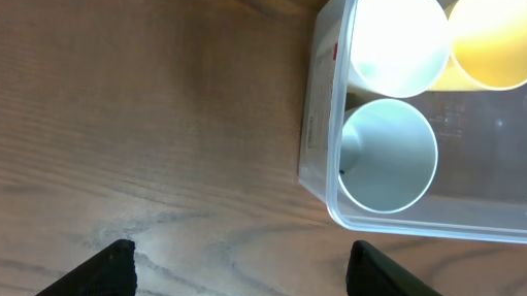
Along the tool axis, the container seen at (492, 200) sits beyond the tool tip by twenty-one centimetres.
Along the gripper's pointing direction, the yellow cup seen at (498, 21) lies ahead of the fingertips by nineteen centimetres.
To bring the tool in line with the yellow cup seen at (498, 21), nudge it right.
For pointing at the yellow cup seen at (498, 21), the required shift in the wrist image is up.
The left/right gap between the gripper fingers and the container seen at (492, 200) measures twenty-six centimetres right.
